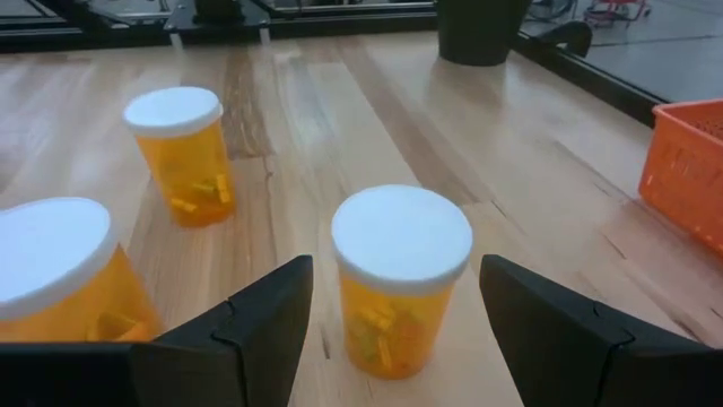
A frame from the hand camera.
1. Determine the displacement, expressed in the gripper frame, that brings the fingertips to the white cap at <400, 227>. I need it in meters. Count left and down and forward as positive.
(-0.002, -0.008, +0.013)
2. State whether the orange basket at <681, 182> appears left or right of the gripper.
right
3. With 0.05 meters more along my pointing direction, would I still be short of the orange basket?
yep
